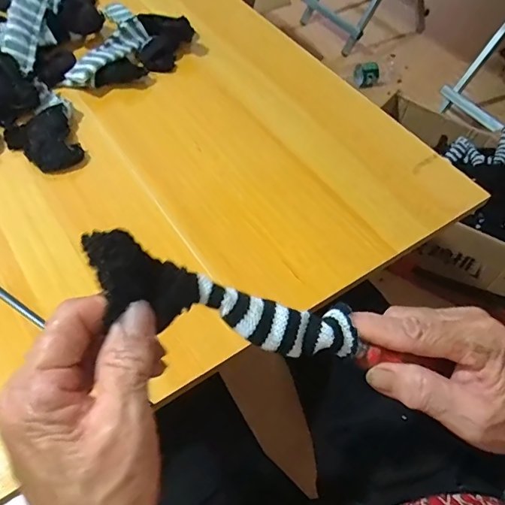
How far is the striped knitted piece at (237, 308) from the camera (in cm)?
23.5
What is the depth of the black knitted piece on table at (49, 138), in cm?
47.3
